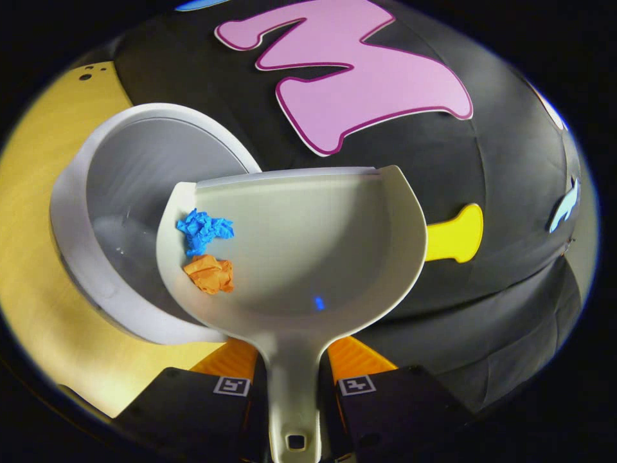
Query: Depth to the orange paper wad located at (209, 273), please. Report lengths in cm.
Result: Around 14.0 cm.
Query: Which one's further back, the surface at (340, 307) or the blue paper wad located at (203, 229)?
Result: The blue paper wad located at (203, 229).
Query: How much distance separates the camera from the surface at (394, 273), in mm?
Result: Somewhere near 131 mm.
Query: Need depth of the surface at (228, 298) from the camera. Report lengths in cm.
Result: The depth is 14.0 cm.
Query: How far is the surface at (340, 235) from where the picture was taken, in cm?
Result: 15.5 cm, roughly.
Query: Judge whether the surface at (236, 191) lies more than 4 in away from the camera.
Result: Yes.
